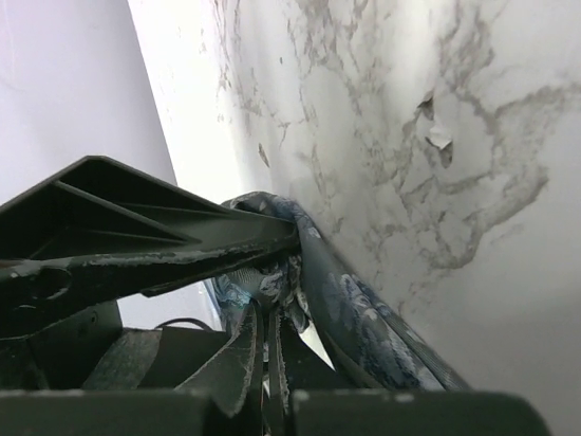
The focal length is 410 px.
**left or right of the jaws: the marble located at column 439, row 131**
Right

